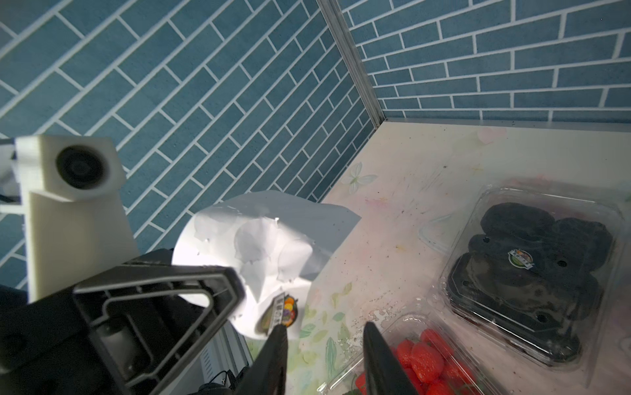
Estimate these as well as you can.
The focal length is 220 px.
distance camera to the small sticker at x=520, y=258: 27 centimeters
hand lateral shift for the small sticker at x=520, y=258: 24 centimeters to the right
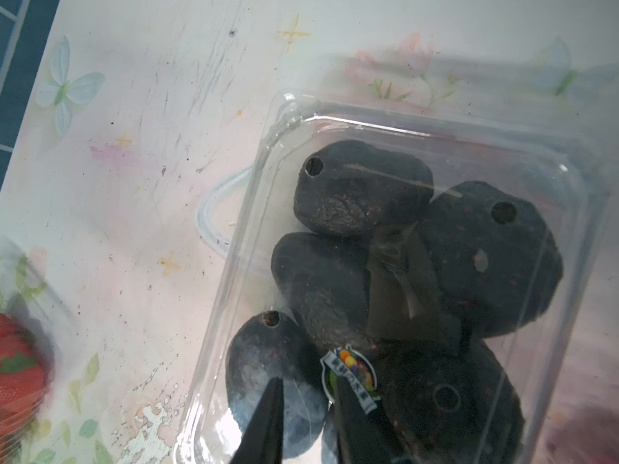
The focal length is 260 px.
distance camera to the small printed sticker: 11 centimeters
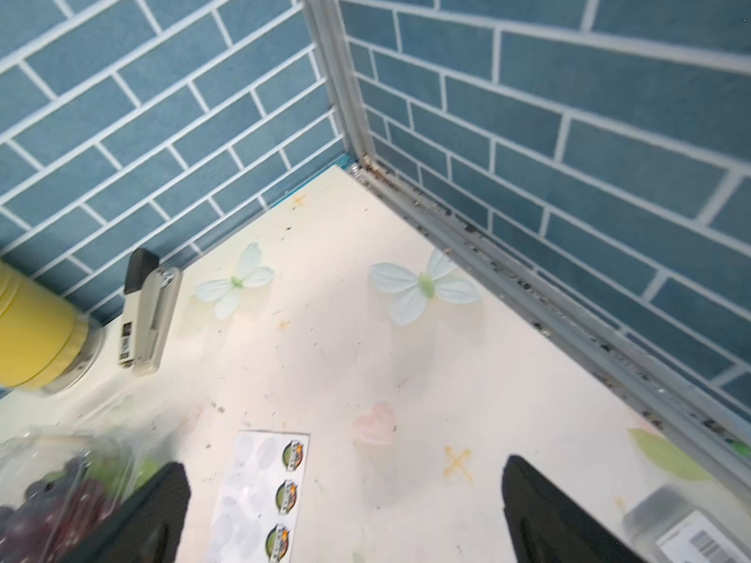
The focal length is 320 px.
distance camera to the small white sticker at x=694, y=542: 18 centimeters
